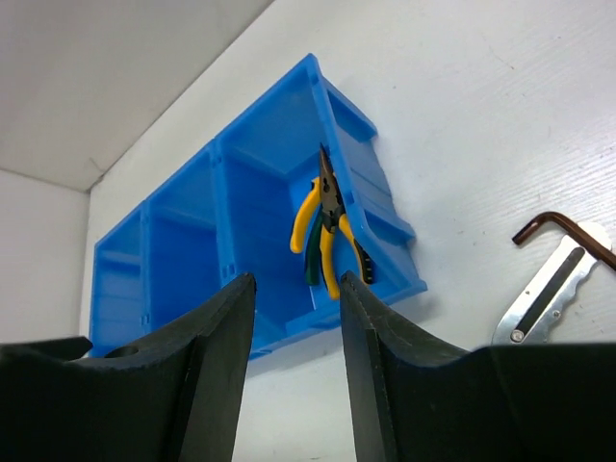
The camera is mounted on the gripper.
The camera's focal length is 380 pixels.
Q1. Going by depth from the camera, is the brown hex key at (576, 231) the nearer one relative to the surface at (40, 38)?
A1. yes

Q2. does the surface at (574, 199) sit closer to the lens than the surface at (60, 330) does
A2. yes

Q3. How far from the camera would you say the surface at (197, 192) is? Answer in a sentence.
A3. It's 50.8 cm away.

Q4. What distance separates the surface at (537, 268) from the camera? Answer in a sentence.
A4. I'd estimate 29.9 cm.

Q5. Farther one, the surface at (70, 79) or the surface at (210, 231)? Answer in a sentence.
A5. The surface at (70, 79) is more distant.

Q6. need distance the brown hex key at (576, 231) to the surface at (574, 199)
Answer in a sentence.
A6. The distance is about 3.0 cm.

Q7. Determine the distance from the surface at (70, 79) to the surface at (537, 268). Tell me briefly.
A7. ~82.3 cm

